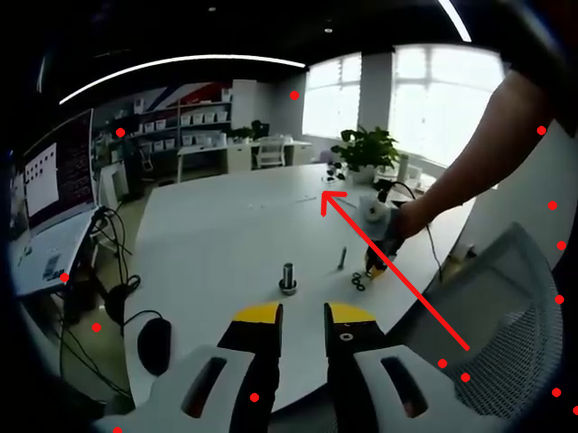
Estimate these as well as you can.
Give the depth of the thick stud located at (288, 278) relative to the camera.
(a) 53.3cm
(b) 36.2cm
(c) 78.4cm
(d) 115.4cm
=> (b)
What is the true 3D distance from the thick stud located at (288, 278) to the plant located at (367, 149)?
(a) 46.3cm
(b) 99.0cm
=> (b)
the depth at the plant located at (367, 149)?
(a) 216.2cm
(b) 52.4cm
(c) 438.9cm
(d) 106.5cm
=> (d)
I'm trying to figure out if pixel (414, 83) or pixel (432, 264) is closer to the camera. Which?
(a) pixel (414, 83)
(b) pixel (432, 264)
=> (b)
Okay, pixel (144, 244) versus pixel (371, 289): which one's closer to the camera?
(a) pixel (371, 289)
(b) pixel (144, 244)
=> (a)
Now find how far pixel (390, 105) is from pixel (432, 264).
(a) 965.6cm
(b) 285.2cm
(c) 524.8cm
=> (b)
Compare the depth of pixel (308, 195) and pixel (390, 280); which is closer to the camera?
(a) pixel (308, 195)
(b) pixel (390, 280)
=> (b)
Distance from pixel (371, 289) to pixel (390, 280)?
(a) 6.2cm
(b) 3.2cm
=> (a)
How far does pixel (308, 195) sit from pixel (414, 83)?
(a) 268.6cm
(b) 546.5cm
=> (a)
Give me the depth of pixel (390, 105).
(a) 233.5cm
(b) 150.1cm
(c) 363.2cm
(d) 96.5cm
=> (a)
